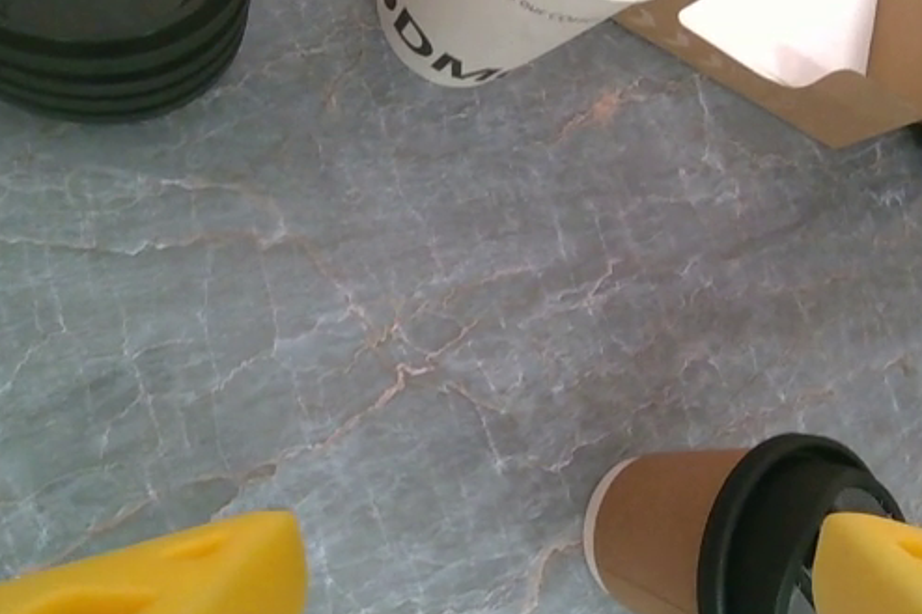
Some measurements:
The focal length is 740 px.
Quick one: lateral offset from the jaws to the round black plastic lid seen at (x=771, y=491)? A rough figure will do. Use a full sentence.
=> The side offset from the fingertips to the round black plastic lid seen at (x=771, y=491) works out to 65 millimetres right.
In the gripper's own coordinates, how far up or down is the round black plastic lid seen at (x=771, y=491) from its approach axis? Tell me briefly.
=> It's 84 millimetres down.
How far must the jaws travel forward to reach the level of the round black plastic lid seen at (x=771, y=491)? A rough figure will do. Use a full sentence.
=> The fingertips would come level with the round black plastic lid seen at (x=771, y=491) after a forward move of 103 millimetres.
